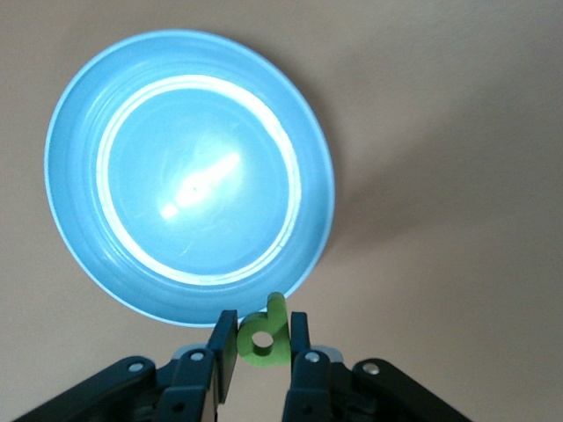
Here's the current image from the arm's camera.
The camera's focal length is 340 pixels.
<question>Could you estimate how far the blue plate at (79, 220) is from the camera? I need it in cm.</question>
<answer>25.2 cm</answer>
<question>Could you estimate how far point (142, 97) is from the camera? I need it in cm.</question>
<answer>23.3 cm</answer>
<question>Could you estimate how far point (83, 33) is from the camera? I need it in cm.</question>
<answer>23.5 cm</answer>
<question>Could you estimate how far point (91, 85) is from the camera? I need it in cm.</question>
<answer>22.3 cm</answer>
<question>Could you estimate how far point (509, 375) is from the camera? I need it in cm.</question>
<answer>26.0 cm</answer>
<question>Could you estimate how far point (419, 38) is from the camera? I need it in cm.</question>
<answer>20.9 cm</answer>
